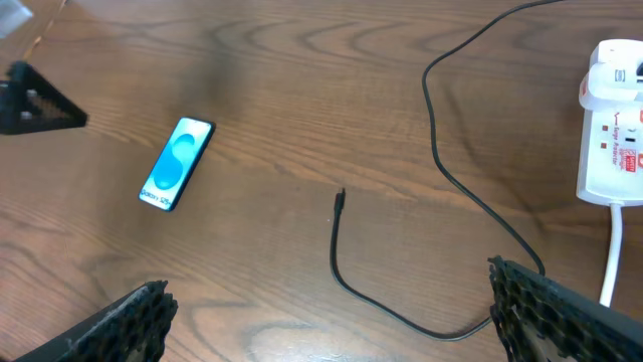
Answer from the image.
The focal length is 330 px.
(1) What's the biggest dimension of the phone, in inches?
Solution: 6.1
(2) How far off is the phone from whoever took this picture, in inches?
Solution: 21.3
